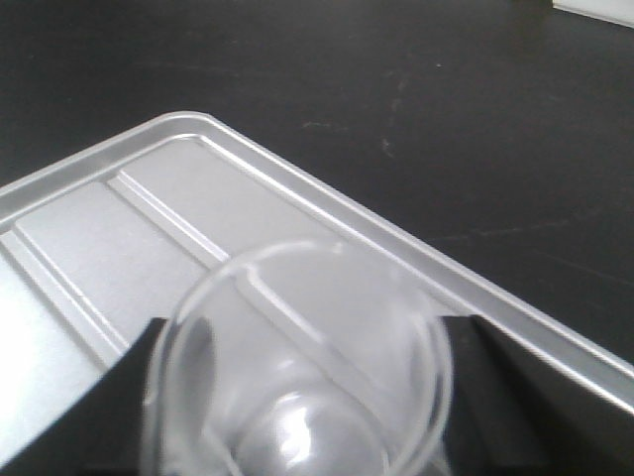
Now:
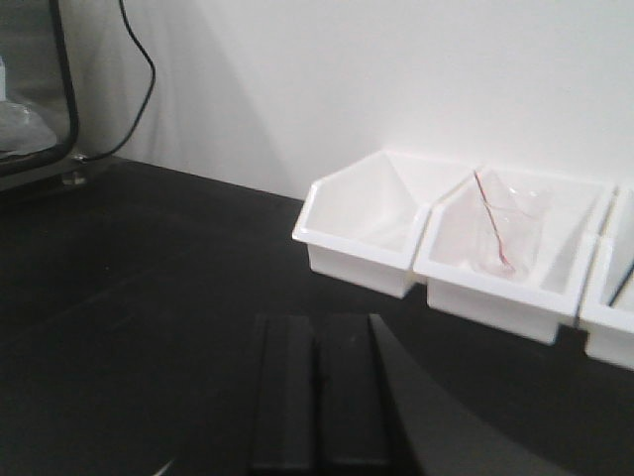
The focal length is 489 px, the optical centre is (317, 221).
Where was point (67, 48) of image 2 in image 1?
out of view
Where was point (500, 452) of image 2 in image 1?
on the gripper
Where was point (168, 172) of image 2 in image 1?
out of view
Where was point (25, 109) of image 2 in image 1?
out of view
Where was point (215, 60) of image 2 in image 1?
out of view
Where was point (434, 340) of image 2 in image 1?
[550, 61]
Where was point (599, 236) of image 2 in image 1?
out of view
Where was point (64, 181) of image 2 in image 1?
out of view
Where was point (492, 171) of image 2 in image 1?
out of view
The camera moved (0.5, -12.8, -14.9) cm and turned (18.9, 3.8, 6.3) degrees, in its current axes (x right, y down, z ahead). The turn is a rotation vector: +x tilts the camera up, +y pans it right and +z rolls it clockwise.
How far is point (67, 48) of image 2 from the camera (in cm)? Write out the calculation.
Match in image 1: out of view, so can't triangulate
Estimated depth ≈ 90.8 cm
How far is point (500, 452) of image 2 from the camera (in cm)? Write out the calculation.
Match in image 1: it moves with the camera, so can't triangulate
Estimated depth ≈ 6.7 cm
